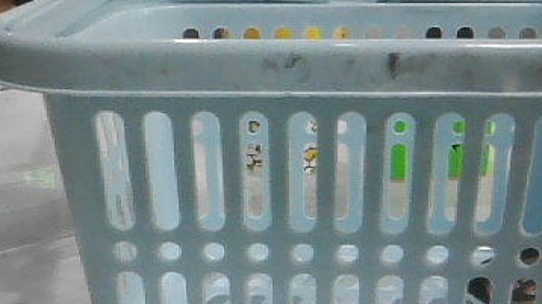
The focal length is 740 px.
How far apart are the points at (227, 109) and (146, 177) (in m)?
0.045
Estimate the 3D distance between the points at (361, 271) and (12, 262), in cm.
29.4
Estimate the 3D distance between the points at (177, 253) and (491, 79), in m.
0.148
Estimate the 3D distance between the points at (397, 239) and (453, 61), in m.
0.084
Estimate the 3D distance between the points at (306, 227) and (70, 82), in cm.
11.0
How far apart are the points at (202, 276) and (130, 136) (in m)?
0.069
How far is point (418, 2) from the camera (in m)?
0.460
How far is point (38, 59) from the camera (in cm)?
26.8
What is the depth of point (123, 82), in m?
0.265
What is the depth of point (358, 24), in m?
0.466
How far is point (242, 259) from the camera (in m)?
0.321
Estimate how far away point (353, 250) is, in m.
0.315
